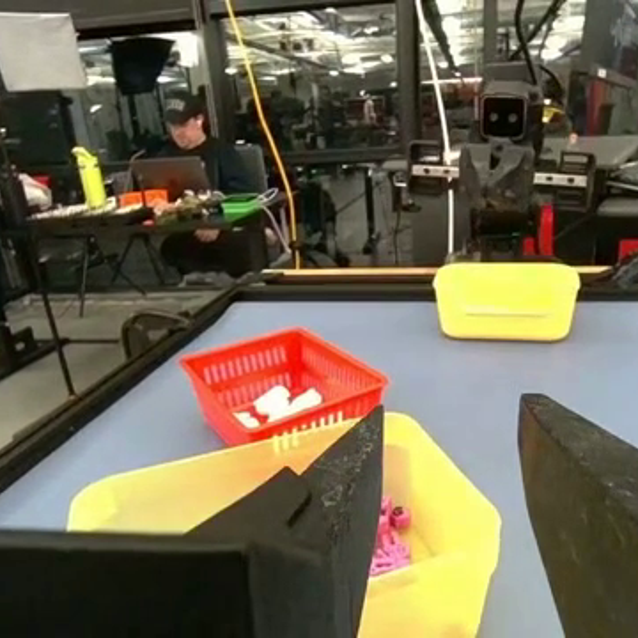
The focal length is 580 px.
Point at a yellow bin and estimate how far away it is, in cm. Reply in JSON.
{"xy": [477, 295], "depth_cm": 67.9}
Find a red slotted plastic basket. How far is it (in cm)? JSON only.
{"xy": [287, 357], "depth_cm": 52.6}
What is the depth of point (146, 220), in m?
2.077
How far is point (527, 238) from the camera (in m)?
0.726
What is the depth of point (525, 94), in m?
0.541
